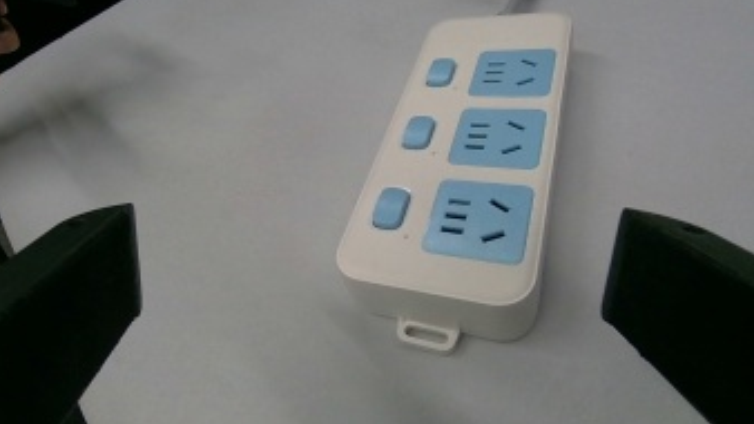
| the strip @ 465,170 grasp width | 7.0 cm |
